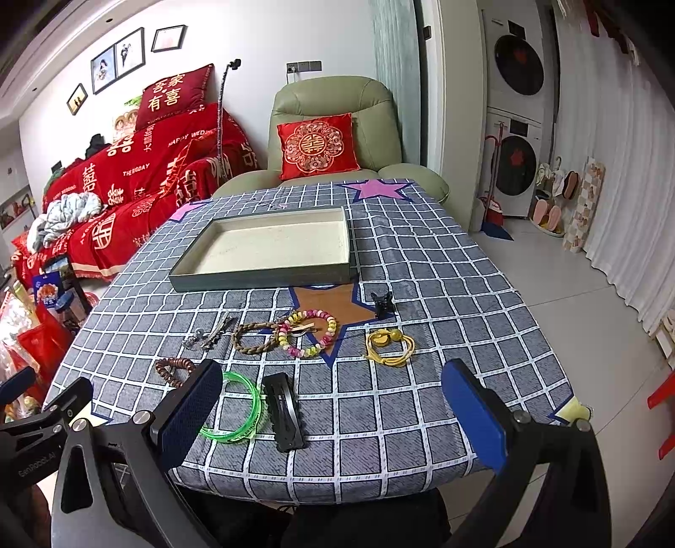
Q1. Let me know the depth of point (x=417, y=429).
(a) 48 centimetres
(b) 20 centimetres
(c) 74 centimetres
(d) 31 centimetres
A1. (b)

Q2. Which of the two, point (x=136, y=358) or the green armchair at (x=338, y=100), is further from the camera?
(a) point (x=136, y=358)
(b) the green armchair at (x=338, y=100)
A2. (b)

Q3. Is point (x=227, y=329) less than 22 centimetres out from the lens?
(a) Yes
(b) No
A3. (b)

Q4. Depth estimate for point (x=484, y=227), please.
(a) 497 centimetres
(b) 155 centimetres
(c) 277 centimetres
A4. (b)

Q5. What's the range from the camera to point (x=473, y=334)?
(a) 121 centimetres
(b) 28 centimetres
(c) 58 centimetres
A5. (b)

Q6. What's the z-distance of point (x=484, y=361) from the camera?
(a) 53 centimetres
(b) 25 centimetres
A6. (b)

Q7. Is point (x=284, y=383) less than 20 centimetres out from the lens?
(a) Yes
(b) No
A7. (b)

